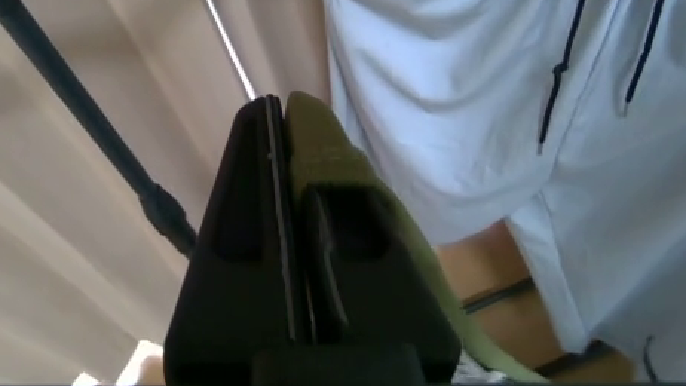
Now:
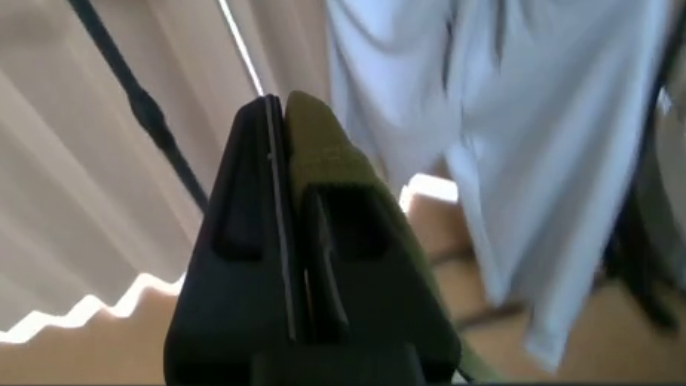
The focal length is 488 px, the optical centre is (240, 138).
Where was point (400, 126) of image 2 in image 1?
[461, 187]
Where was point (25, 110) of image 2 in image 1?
[0, 191]
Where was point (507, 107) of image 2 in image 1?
[614, 168]
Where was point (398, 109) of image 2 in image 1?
[459, 167]
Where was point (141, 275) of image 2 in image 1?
[141, 343]
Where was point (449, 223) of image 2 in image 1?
[483, 262]
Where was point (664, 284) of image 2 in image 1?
out of view
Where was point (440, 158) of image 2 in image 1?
[502, 219]
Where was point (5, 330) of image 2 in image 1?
out of view
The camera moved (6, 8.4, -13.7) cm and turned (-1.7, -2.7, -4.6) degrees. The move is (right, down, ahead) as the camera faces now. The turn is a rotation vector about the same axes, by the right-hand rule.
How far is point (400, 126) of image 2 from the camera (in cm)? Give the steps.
In image 1: (461, 187)
Lens distortion: small
Corrected for the turn = (461, 187) rotated by (1.7, 2.7, 4.6) degrees = (484, 192)
Disparity in x = 484 - 400 = 84 px
Pixels from centre = 484 - 240 = 244 px
Depth = (focal length * move right - pixels from centre * move ahead) / disparity = (488 * 6 - 244 * (-13.7)) / 84 = (2928 - (-3342.8)) / 84 = 6270.8 / 84 = 74.7 cm
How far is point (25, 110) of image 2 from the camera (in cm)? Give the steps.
In image 1: (0, 191)
Lens distortion: small
Corrected for the turn = (0, 191) rotated by (1.7, 2.7, 4.6) degrees = (26, 157)
Disparity in y = 157 - 110 = 47 px
Pixels from centre = 157 - 138 = 19 px
Depth = (focal length * move down - pixels from centre * move ahead) / disparity = (488 * 8.4 - 19 * (-13.7)) / 47 = (4099.2 - (-260.3)) / 47 = 4359.5 / 47 = 92.8 cm
